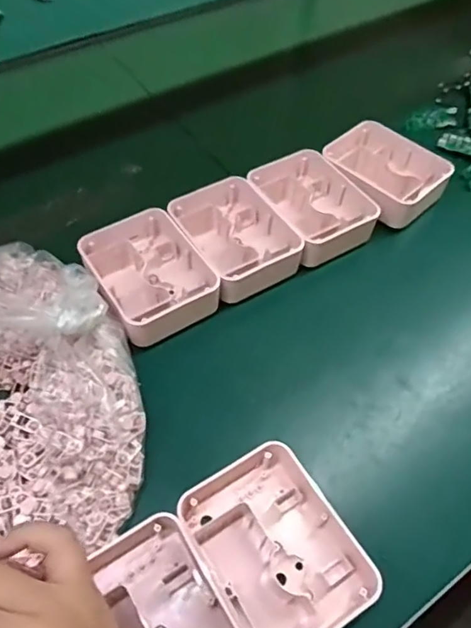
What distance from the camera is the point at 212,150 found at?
2.462 ft

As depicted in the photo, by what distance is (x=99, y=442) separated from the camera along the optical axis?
1.254 feet

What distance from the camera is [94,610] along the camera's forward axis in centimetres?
21.6

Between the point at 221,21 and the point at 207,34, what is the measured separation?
31 mm

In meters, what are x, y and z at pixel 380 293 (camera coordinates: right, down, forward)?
(0.172, -0.025, 0.593)

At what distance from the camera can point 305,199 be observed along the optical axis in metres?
0.571

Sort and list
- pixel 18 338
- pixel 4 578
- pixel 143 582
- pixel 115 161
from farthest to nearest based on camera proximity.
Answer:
pixel 115 161, pixel 18 338, pixel 143 582, pixel 4 578

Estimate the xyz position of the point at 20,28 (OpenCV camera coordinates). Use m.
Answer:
(-0.347, -0.460, 0.798)

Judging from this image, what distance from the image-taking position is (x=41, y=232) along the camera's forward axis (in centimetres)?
56.0

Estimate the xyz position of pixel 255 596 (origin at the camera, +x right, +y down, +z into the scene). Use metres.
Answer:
(0.014, 0.206, 0.356)

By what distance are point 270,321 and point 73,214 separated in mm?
261

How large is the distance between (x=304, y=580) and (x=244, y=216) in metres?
0.358

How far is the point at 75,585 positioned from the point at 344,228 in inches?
16.24

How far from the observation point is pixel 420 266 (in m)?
0.596

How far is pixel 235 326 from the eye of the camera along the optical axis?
509mm

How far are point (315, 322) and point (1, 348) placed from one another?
33.0cm

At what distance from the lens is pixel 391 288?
59.7cm

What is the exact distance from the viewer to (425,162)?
0.590 meters

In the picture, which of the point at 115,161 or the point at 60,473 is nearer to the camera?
the point at 60,473

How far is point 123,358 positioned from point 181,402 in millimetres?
94

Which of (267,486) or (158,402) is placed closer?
(267,486)

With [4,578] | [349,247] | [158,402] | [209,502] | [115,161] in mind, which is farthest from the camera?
[115,161]

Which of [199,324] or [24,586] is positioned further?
[199,324]
